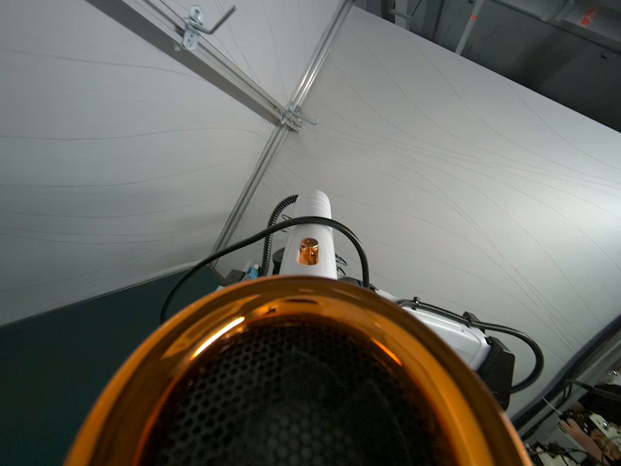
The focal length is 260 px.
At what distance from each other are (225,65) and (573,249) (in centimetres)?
89.9

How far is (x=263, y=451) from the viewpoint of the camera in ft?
0.186

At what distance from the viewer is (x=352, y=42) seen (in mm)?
790

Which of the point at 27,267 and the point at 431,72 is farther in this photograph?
the point at 431,72

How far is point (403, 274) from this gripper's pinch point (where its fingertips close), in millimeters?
772

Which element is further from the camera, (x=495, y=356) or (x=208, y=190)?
(x=208, y=190)

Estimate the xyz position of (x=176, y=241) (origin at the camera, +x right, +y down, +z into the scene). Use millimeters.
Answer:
(-400, 23, 753)

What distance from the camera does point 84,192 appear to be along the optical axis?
0.434 meters

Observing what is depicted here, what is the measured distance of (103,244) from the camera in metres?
0.533

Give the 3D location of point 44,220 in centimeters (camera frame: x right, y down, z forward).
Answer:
(-44.3, -2.0, 40.4)

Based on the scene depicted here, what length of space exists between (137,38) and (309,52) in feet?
1.732

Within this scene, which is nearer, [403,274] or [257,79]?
[257,79]

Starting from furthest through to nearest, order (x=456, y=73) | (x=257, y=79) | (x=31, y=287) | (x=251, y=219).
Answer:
(x=251, y=219)
(x=456, y=73)
(x=257, y=79)
(x=31, y=287)

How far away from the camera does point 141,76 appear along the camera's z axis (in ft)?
1.322

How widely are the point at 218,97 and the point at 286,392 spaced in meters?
0.633

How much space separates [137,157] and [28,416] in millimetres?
420

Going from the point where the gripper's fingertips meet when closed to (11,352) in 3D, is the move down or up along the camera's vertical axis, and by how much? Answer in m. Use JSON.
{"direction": "down", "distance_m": 0.142}

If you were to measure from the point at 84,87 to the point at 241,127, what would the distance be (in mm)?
387

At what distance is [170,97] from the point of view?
1.535 ft

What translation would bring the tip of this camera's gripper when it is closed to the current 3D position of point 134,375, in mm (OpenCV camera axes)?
(-36, -16, -36)

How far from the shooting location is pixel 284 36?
2.086 feet

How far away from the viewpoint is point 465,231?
0.755 m

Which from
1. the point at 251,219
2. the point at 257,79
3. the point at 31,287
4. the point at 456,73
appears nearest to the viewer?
the point at 31,287

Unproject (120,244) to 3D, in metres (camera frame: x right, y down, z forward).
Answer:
(-0.440, 0.025, 0.575)

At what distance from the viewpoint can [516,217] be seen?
28.28 inches

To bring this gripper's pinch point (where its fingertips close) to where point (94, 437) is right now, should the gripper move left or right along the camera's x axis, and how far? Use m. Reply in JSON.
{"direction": "left", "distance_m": 0.039}

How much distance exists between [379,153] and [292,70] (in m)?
0.344
